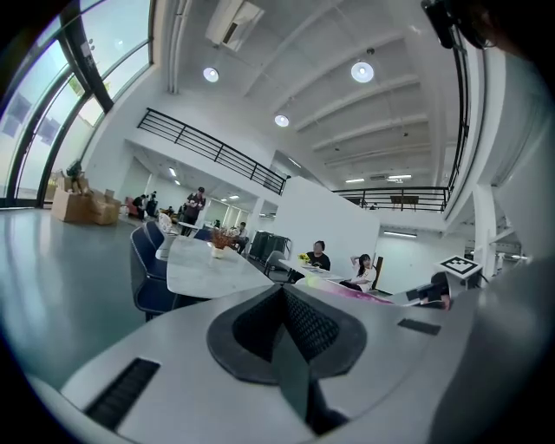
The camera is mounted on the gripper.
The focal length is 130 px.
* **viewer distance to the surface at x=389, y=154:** 491 cm.
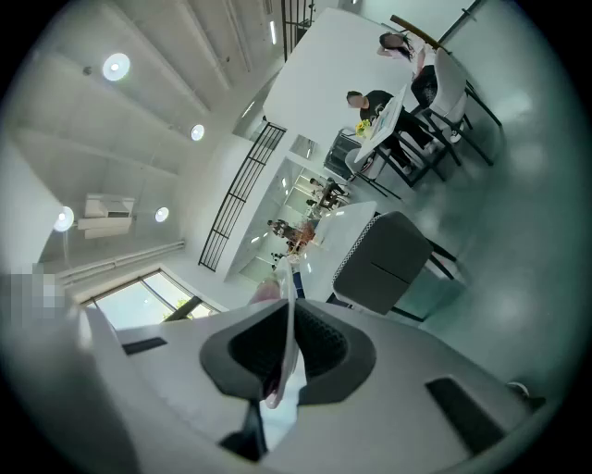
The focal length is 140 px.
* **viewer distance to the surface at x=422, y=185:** 119 cm.
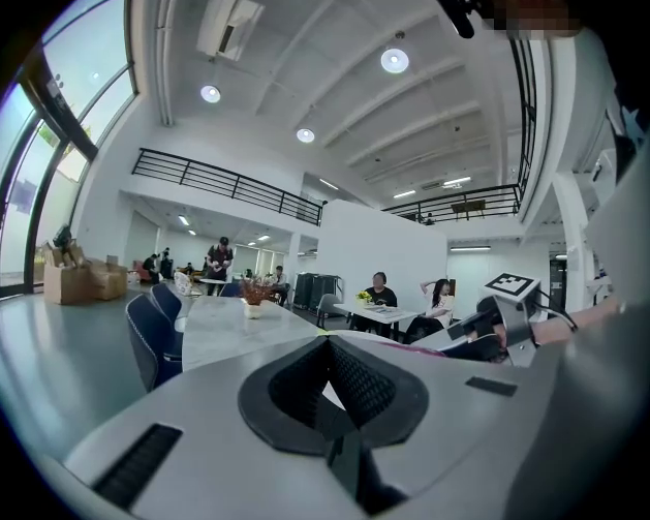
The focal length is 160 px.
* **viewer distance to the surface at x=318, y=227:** 552 cm.
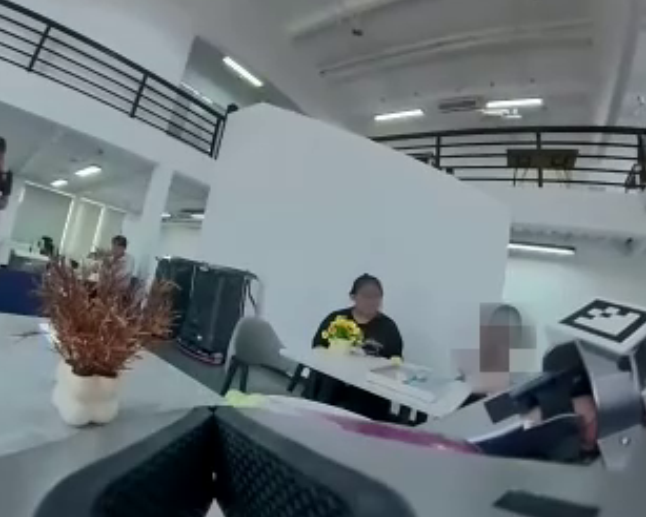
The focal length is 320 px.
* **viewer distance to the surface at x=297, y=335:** 342 cm.
